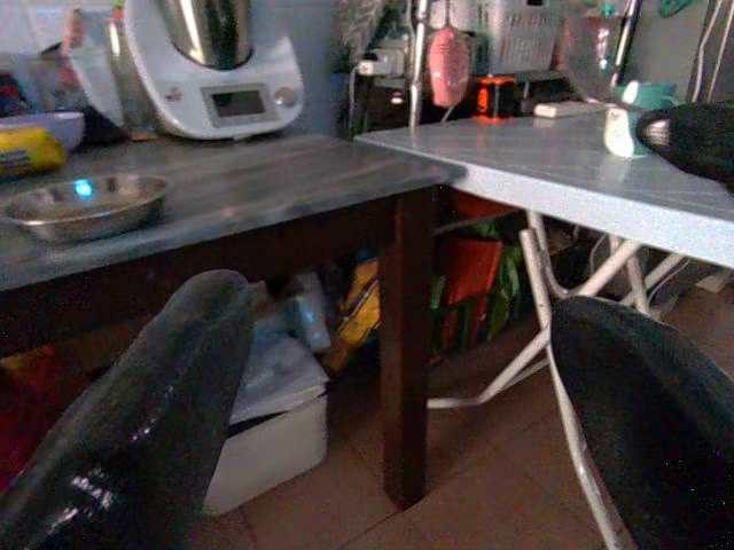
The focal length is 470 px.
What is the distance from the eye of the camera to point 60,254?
16.39 inches

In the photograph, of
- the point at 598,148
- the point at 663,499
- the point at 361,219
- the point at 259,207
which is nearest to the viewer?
the point at 663,499

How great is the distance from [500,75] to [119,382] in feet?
3.66

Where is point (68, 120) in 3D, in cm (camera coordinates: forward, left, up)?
(78.8, 52.0, 25.8)

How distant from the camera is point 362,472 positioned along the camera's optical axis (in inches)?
41.26

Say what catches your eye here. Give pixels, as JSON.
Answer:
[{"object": "teal cup", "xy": [627, 114]}]

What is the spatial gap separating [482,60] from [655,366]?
1090mm

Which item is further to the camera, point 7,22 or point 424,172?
point 7,22

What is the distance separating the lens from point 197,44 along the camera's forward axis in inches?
32.77

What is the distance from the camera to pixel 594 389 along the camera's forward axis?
3.34 inches

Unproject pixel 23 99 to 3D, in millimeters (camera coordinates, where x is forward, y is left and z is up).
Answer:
(840, 636, 314)

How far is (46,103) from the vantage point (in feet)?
2.92

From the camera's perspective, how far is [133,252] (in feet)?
1.45

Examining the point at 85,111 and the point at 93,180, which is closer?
the point at 93,180

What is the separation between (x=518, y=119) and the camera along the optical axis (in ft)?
3.29

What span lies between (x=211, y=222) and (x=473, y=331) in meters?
0.97

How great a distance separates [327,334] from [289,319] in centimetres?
9.1

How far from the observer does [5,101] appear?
2.685 ft
